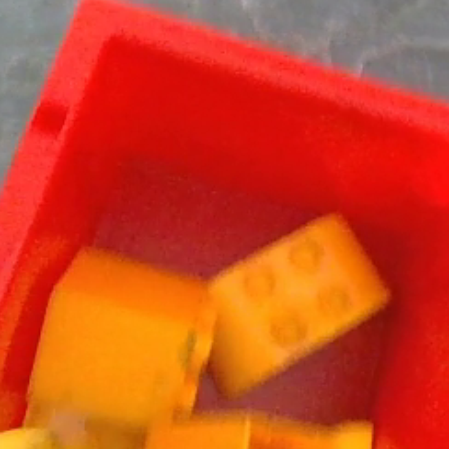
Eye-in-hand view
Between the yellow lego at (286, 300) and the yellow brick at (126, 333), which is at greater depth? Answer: The yellow lego.
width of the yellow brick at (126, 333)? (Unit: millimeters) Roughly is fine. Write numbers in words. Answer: Forty-two millimetres.
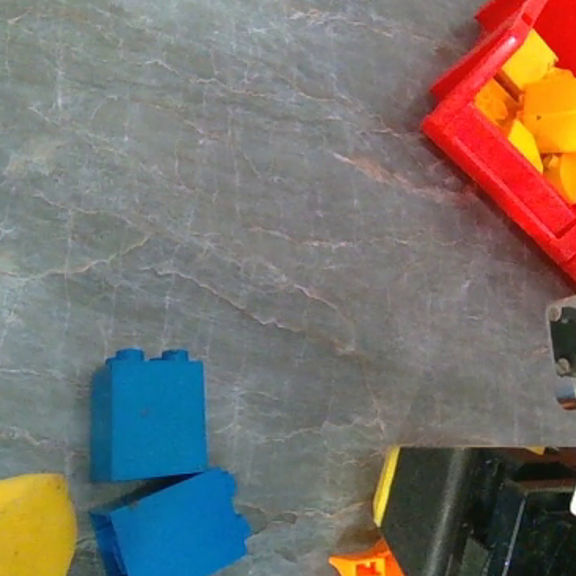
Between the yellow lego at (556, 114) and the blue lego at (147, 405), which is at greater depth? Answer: The yellow lego.
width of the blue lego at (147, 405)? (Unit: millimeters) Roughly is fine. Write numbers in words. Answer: Thirty-nine millimetres.
